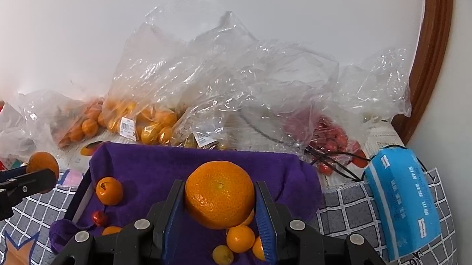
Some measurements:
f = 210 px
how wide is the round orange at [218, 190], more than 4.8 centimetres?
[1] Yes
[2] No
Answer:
2
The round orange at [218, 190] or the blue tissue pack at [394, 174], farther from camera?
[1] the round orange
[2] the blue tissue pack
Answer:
2
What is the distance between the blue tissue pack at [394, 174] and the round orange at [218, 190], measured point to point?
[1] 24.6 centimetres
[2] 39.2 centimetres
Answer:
1
